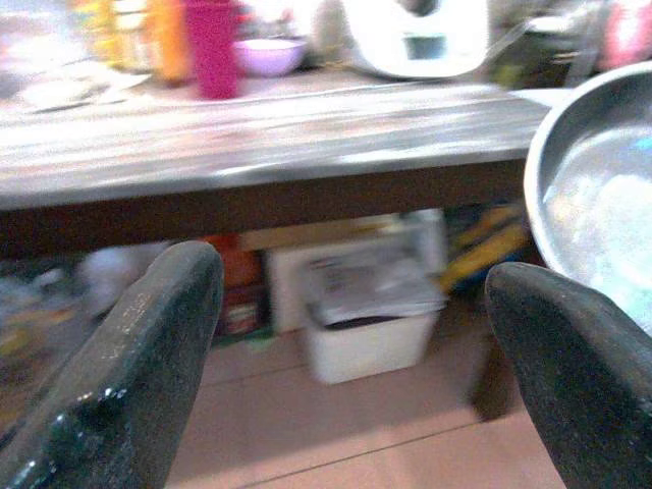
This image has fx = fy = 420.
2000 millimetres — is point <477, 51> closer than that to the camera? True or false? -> true
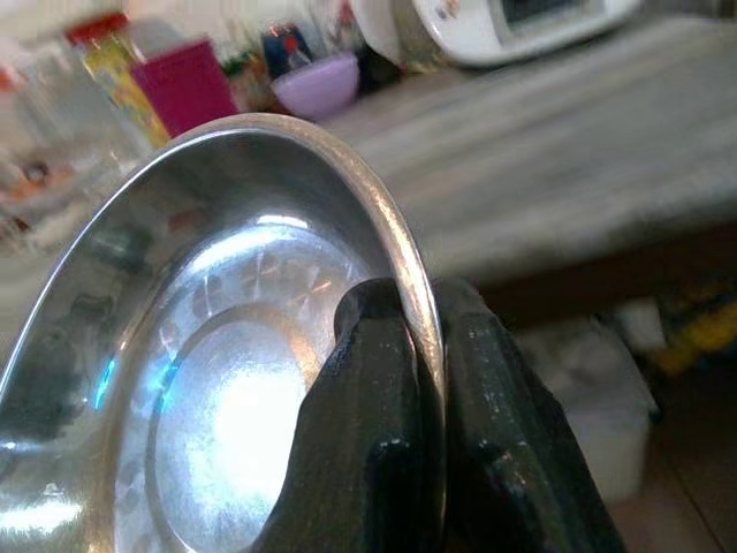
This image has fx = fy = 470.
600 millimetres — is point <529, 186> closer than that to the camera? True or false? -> true
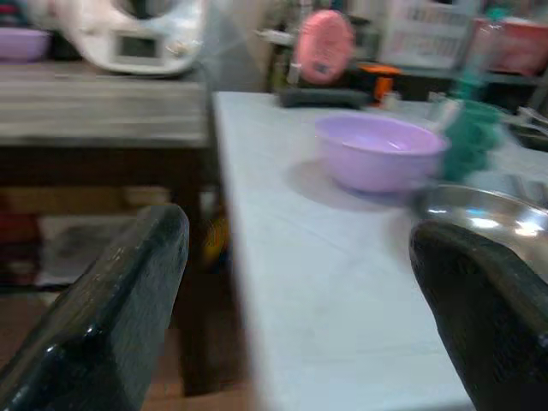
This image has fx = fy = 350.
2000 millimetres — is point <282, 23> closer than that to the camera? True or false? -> true
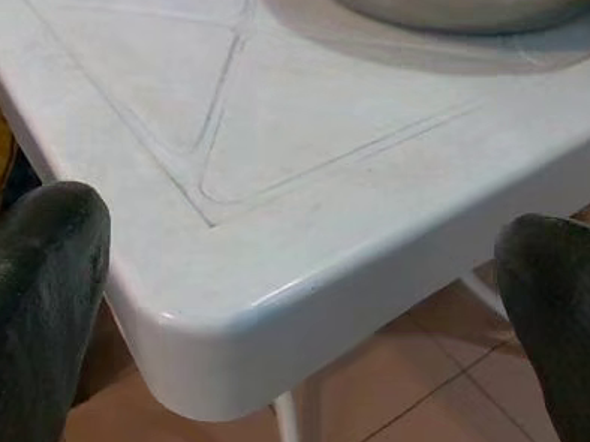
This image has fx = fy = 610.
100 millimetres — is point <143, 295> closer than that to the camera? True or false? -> false
